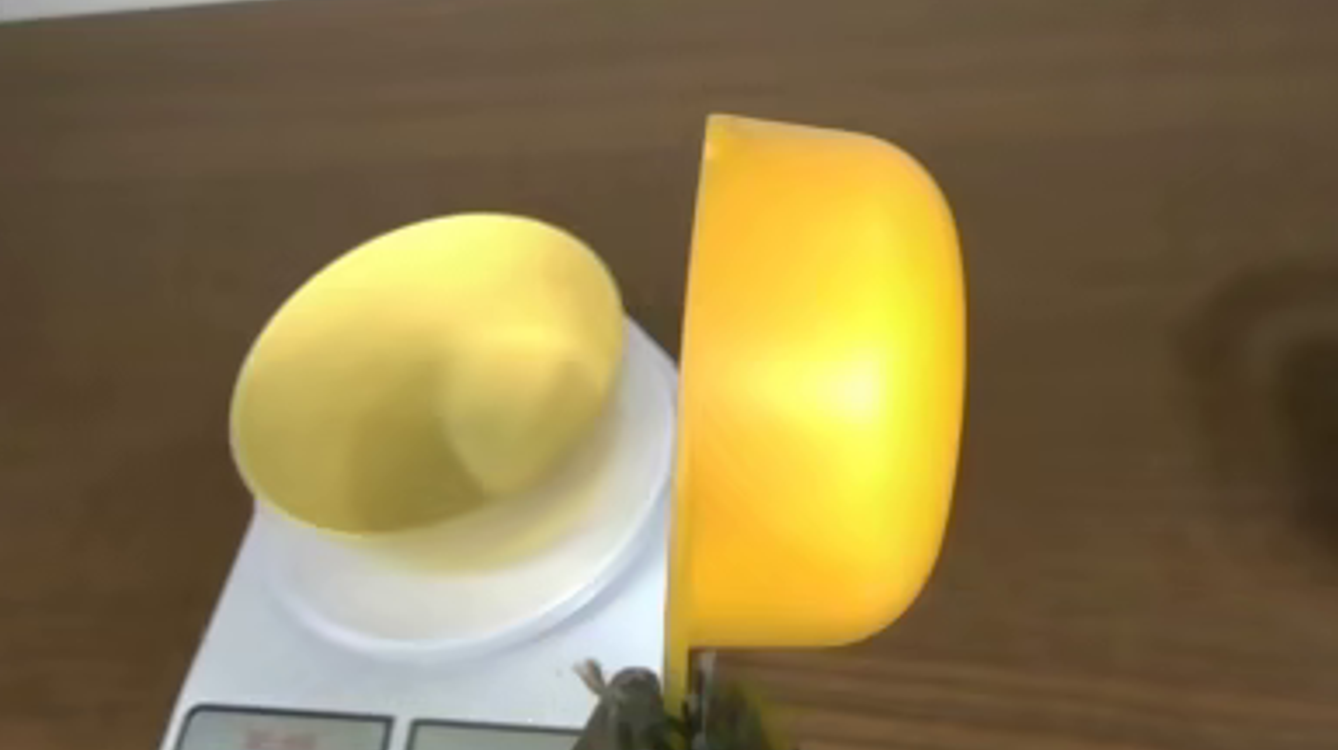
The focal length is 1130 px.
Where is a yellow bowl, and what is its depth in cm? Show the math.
Location: (825, 314)
Edge pixels: (808, 644), (835, 134)
Size in the image = sqrt((835 - 808)^2 + (644 - 134)^2) = 511 px
Actual size: about 4.5 cm
Depth = focal length * actual size / size in the image = 1130 * 4.5 / 511 = 10.0 cm
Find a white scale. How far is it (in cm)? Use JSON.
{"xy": [384, 703], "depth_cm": 33.3}
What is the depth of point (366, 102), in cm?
57.8
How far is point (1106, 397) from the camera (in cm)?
38.6
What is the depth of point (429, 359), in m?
0.387
